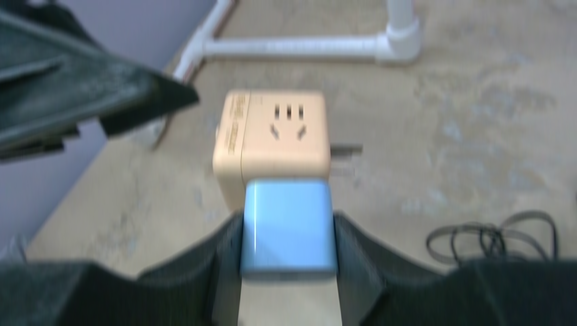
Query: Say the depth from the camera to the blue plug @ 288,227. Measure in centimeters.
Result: 12.8
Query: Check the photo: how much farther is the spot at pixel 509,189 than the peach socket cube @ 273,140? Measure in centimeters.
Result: 10.8
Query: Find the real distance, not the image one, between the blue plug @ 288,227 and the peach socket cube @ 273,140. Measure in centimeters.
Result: 4.4
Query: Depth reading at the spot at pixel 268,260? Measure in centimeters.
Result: 11.9
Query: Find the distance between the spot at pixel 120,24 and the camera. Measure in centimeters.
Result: 51.9
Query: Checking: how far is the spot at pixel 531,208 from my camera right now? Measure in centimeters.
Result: 24.1
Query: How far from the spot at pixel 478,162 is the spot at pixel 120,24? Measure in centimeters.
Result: 59.4
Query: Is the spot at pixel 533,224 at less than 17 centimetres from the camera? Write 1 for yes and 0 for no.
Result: 0
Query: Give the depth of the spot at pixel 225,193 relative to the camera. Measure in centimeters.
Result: 15.4
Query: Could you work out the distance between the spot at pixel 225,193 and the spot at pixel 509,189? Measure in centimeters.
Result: 24.3
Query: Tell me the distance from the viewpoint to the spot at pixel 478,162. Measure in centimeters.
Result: 27.3
